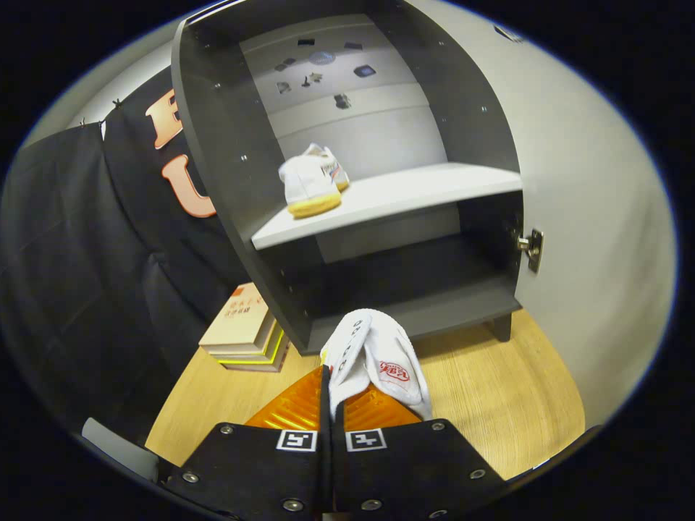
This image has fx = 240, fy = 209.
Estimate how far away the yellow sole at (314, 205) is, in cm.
26.4
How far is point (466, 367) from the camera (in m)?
0.313
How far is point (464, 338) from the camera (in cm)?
36.7
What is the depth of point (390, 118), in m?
0.381
